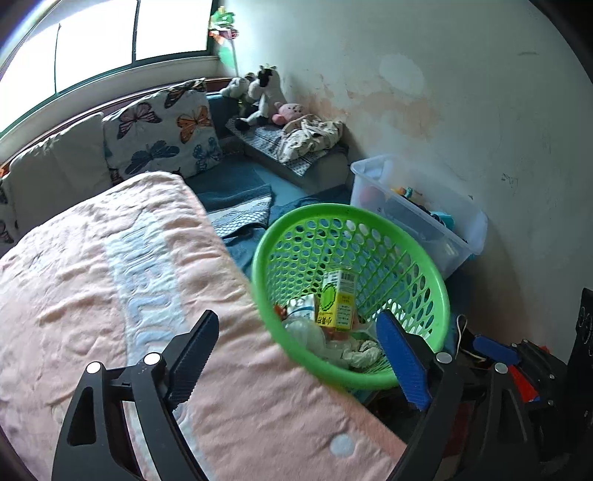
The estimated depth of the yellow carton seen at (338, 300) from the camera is 35.8 cm.
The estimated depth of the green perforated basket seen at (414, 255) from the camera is 33.0 cm.
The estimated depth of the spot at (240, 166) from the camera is 108.3 cm.
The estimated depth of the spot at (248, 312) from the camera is 21.8 cm.
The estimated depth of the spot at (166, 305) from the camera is 21.4 cm.
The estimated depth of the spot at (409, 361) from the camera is 7.6 cm.
